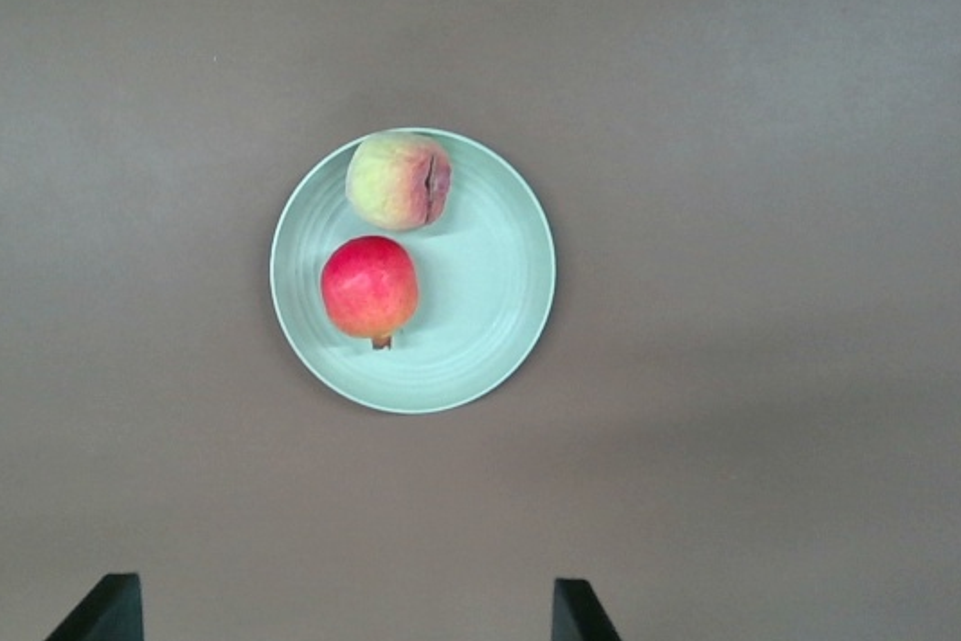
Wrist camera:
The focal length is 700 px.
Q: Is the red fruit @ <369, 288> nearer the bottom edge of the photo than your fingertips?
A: No.
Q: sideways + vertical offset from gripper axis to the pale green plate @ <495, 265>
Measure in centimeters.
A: Right by 9.2 cm, then up by 7.2 cm.
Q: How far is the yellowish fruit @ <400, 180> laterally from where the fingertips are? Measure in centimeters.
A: Right by 1.4 cm.
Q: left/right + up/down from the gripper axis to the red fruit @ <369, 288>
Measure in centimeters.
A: Left by 0.8 cm, then up by 5.7 cm.
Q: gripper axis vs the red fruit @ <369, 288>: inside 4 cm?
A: No.
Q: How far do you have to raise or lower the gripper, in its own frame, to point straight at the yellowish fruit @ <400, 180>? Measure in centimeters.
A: Up by 13.2 cm.
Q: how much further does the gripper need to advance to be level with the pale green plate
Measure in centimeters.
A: 41.6 cm.
